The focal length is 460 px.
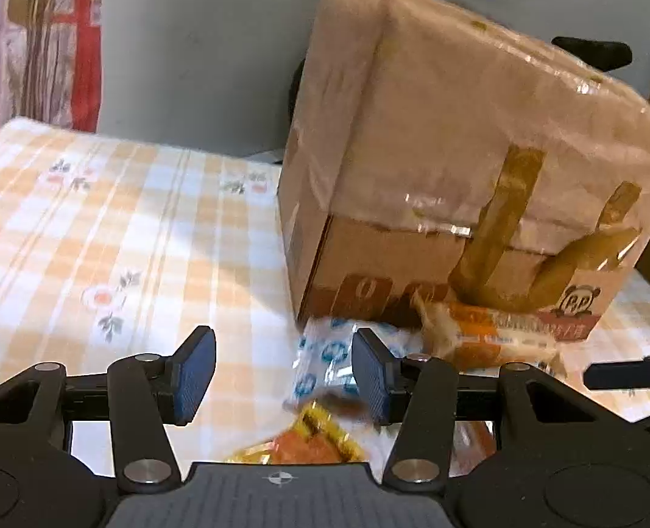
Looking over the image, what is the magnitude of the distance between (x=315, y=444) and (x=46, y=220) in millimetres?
276

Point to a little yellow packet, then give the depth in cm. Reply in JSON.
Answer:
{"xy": [304, 444], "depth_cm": 22.4}

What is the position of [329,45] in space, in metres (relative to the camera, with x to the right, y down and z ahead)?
(0.006, -0.147, 0.284)

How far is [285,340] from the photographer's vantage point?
301 millimetres

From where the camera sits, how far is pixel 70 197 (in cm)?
35.7

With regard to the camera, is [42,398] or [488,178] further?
[488,178]

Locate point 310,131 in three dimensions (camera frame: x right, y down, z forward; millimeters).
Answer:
(-10, -95, 319)

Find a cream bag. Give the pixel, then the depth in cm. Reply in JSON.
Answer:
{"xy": [474, 109], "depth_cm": 23.1}

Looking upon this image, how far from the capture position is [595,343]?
0.39 meters

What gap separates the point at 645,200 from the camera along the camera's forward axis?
0.957 feet

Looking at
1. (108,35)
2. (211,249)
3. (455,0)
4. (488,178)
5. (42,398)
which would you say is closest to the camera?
(42,398)

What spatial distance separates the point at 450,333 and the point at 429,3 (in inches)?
7.42

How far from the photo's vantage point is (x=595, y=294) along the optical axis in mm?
348

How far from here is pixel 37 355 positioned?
8.89 inches

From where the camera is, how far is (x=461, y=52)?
21.1cm

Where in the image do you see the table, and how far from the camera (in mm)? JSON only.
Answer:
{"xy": [17, 237], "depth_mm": 296}

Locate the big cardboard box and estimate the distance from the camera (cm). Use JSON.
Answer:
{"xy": [413, 262], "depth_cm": 29.1}

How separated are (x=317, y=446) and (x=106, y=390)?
0.16 metres

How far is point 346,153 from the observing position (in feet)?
0.79

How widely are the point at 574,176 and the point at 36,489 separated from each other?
314 millimetres

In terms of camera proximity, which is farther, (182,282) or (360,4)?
(182,282)
